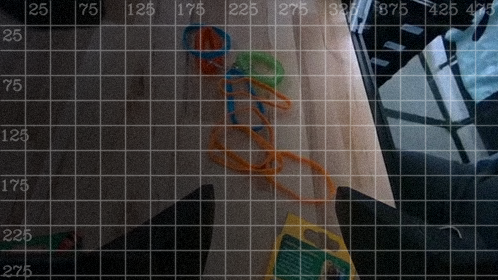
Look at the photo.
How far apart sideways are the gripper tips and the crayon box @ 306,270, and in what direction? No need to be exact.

3 cm right

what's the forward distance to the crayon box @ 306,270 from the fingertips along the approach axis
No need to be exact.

7 cm

